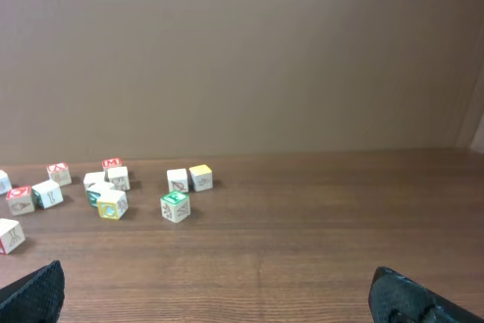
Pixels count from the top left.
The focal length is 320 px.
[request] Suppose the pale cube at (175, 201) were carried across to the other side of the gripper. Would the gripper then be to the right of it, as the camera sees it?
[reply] no
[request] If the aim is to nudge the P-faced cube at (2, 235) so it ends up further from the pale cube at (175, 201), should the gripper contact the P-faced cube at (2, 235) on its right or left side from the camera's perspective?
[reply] right
